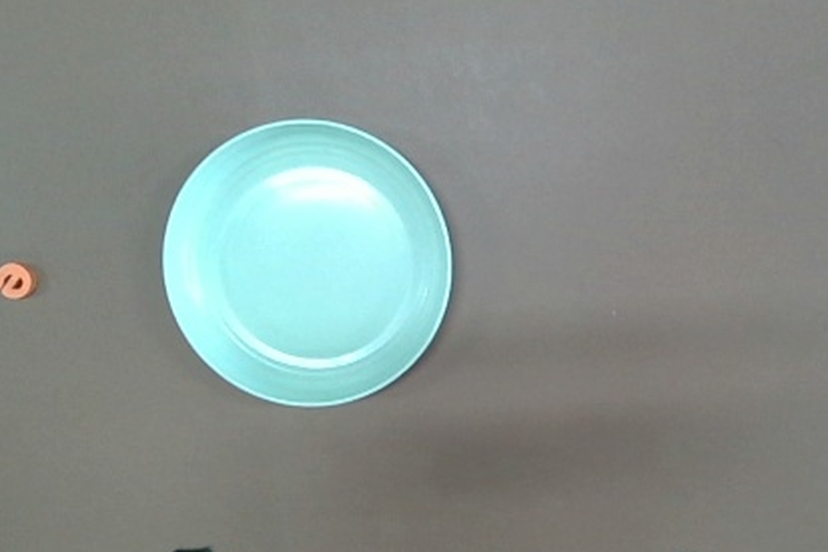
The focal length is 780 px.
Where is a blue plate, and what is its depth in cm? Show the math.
Location: (307, 255)
Edge pixels: (163, 262), (450, 262)
Size in pixels = 450 - 163 = 287 px
Actual size ≈ 19.8 cm
Depth = focal length * actual size / size in pixels = 780 * 19.8 / 287 = 53.8 cm
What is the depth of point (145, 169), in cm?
54.9
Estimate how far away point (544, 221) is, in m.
0.56
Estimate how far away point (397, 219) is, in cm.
55.0
